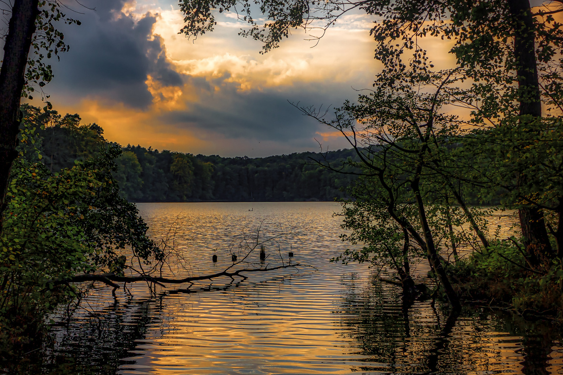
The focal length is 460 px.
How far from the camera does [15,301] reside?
10.1m

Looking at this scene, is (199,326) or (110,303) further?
(110,303)

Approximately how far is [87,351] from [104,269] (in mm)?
6860

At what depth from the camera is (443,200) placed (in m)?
17.6

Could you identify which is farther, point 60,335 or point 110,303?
point 110,303

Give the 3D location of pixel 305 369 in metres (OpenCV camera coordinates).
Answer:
(0.47, 3.78, 9.89)

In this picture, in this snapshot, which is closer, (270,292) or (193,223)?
(270,292)

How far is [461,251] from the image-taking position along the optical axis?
2750 cm

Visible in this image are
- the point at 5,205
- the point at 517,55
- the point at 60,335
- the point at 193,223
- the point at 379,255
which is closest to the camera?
the point at 5,205

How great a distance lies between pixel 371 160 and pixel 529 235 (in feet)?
17.9

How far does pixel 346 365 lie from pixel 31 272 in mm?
6935

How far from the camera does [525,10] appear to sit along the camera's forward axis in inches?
485

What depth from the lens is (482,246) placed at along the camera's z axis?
19.5 metres

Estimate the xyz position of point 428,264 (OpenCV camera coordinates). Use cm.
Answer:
(867, 455, 2842)

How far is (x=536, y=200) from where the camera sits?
12290 millimetres

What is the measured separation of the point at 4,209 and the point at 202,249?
26228 mm

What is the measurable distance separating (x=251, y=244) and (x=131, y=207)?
23.6 m

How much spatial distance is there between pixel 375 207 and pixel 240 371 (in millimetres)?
10554

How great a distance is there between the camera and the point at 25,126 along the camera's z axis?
978 cm

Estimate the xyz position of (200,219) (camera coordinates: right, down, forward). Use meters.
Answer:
(-13.07, 5.03, 73.48)

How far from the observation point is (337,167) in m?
15.4

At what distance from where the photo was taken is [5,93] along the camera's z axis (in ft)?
25.7

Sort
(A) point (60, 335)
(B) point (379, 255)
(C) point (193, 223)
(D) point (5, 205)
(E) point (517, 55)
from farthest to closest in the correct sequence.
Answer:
(C) point (193, 223) → (B) point (379, 255) → (E) point (517, 55) → (A) point (60, 335) → (D) point (5, 205)
